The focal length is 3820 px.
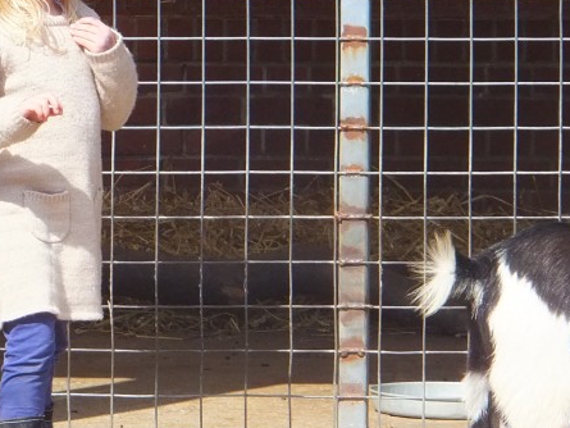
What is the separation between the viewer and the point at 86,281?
931cm

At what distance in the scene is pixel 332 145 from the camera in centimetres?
1908

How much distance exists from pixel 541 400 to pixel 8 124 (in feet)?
4.58

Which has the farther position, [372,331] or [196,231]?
[196,231]

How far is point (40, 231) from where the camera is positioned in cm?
921

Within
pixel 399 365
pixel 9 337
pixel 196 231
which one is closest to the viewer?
pixel 9 337

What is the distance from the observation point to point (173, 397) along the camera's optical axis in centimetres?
1189

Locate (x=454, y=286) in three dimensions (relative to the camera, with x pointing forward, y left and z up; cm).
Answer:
(857, -38, -16)

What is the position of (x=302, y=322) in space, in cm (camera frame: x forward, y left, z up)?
(1560, -7, -44)

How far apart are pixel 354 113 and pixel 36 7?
1375 mm

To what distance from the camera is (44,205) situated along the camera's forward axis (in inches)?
365

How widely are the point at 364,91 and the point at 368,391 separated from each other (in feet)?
4.09

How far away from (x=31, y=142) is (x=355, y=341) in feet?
5.05

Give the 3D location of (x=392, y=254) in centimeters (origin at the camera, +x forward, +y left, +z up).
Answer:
(1729, -49, -18)

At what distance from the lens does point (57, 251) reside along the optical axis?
9267 millimetres

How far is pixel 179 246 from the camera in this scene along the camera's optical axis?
17978mm

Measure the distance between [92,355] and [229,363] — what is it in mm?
543

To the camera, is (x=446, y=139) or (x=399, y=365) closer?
(x=399, y=365)

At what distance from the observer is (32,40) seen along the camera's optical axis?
925 cm

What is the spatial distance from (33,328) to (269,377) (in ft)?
16.2

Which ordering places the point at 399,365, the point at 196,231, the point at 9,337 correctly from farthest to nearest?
1. the point at 196,231
2. the point at 399,365
3. the point at 9,337

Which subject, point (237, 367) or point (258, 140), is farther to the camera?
point (258, 140)

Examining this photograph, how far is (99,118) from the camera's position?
9.47 meters
